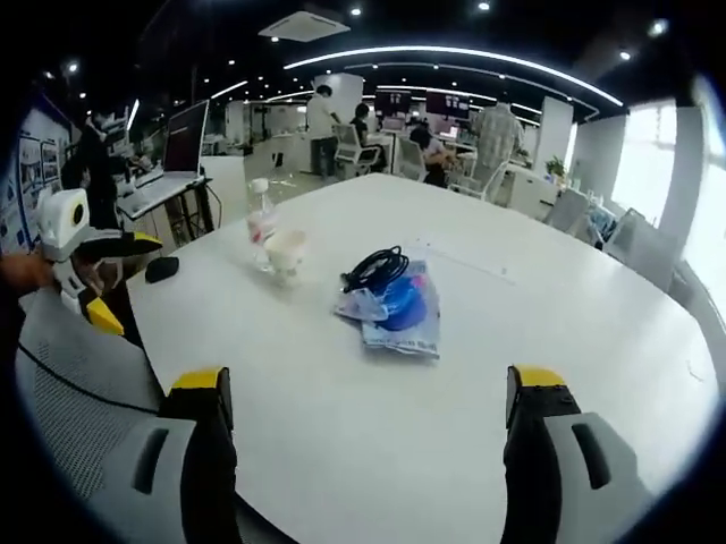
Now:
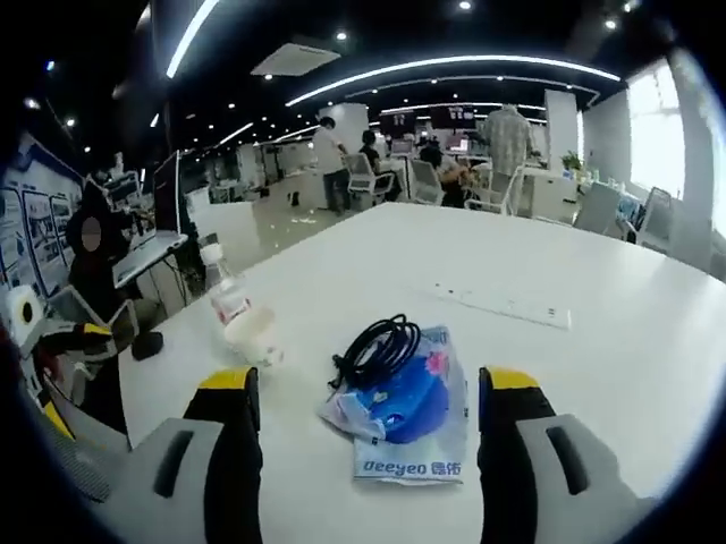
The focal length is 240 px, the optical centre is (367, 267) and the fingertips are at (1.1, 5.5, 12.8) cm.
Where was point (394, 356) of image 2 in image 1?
[390, 271]
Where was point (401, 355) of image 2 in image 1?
[395, 271]
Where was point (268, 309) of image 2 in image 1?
[300, 232]
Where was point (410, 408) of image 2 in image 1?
[402, 304]
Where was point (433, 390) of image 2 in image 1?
[416, 297]
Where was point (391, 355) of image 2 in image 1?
[388, 270]
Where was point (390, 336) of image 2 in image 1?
[388, 259]
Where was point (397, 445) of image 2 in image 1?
[392, 332]
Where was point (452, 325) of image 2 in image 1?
[429, 263]
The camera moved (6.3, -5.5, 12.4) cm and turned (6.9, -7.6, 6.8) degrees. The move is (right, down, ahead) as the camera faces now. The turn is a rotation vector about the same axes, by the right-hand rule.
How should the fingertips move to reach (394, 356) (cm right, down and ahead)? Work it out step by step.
In image 1: (390, 271)
Lens distortion: too large to triangulate
Depth ≈ 25.0 cm
Right of the camera ≈ 2.9 cm
Down from the camera ≈ 9.8 cm
Offset = (right, down, depth) - fingertips = (2.9, 9.8, 25.0) - (1.1, 5.5, 12.8) = (1.8, 4.3, 12.2) cm
Would closing now pinch that exact spot? no
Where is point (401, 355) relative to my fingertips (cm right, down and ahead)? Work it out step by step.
In image 1: (395, 271)
Lens distortion: too large to triangulate
Depth ≈ 25.0 cm
Right of the camera ≈ 3.7 cm
Down from the camera ≈ 9.7 cm
Offset = (right, down, depth) - fingertips = (3.7, 9.7, 25.0) - (1.1, 5.5, 12.8) = (2.6, 4.2, 12.2) cm
Would closing now pinch that exact spot? no
